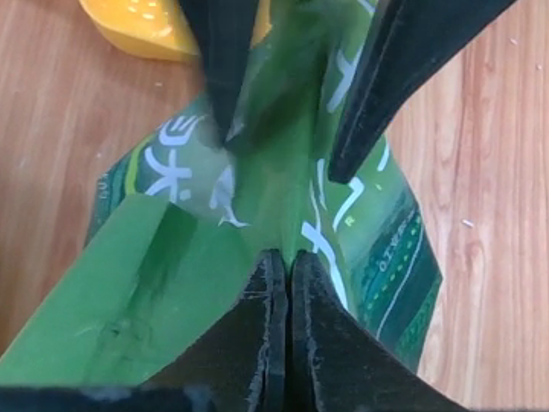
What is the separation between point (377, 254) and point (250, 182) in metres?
0.067

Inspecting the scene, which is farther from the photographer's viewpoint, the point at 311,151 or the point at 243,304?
the point at 311,151

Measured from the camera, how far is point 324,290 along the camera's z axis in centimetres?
11.8

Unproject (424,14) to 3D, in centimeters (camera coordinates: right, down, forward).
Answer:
(2.4, -3.0, 10.2)

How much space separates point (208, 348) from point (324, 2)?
0.103m

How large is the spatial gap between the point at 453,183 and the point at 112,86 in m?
0.191

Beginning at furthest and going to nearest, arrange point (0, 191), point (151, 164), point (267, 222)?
point (0, 191) → point (151, 164) → point (267, 222)

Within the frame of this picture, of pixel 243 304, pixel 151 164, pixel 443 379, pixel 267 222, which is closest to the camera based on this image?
pixel 243 304

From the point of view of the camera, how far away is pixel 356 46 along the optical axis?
0.163 meters

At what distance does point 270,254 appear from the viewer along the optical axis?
140 millimetres

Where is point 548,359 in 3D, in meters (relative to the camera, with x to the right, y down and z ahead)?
(0.137, 0.077, 0.326)

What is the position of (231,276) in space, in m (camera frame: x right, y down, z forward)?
(-0.010, 0.017, 0.159)

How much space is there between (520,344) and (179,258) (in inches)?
8.89

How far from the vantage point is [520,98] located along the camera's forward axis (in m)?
0.356

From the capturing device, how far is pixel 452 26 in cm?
10.4

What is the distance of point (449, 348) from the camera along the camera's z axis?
328mm

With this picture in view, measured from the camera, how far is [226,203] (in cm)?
16.4

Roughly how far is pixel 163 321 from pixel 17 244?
0.207m

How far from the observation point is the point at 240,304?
0.110 m

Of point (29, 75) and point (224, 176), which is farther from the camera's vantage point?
point (29, 75)

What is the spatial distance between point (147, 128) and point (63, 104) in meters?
0.048

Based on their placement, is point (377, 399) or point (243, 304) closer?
point (377, 399)

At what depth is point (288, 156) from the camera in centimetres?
15.8
